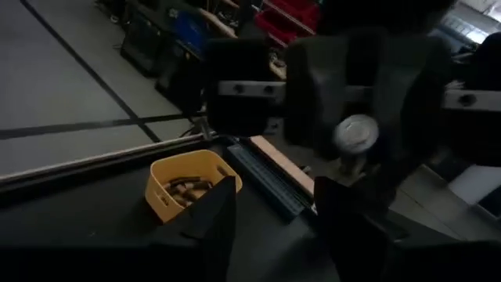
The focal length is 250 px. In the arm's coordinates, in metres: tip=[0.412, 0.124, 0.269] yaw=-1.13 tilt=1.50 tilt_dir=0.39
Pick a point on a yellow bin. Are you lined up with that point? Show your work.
Yellow bin: at (184, 184)
Spot straight below the gripper: (275, 187)
Error right in the image ≈ -0.009 m
Error up in the image ≈ 0.285 m
Image right, in the arm's axes = (cos(yaw), sin(yaw)) = (cos(-1.13), sin(-1.13)) = (0.427, -0.904)
Image up, in the arm's axes = (-sin(yaw), cos(yaw)) = (0.904, 0.427)
Move = error right * image right + error up * image up = -0.009 * (0.427, -0.904) + 0.285 * (0.904, 0.427) = (0.254, 0.130) m
Target = tip + move = (0.412, 0.124) + (0.254, 0.130) = (0.666, 0.254) m
Length of the move = sqrt(0.254^2 + 0.130^2) = 0.285 m
Lined up (within 0.02 m)? 0.285 >= 0.02, so no
